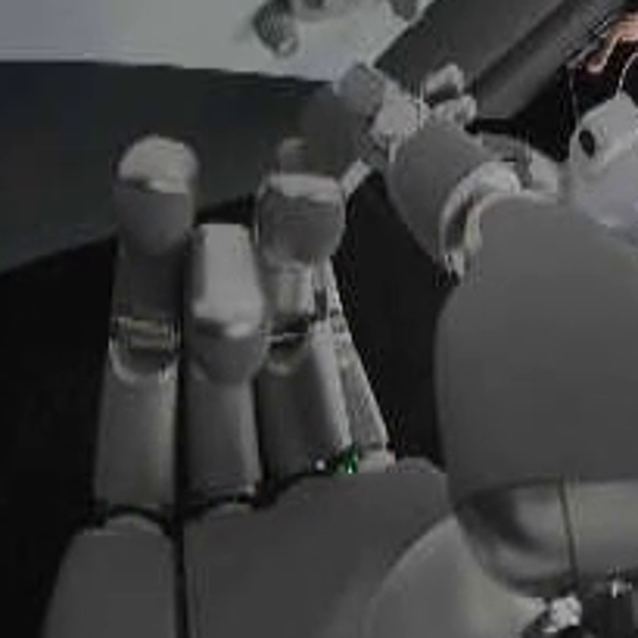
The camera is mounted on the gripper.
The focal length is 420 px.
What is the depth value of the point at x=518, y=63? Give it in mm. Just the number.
903
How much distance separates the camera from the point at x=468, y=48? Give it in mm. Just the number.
477
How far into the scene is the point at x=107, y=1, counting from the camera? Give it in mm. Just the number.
129
